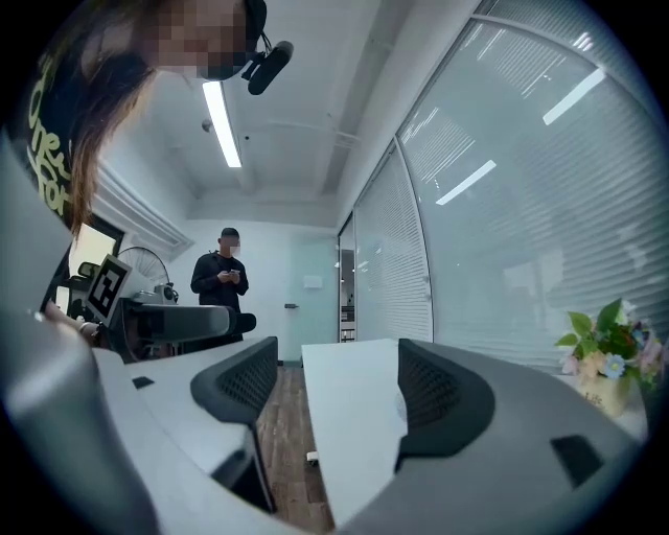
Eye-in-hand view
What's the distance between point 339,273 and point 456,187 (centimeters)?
Around 209.8cm

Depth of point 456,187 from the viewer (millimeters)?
Around 573mm

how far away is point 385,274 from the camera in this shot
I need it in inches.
Around 46.1in

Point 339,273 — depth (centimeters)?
Around 254.7cm

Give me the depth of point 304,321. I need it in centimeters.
Around 223.1cm

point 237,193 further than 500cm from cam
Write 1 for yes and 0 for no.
0

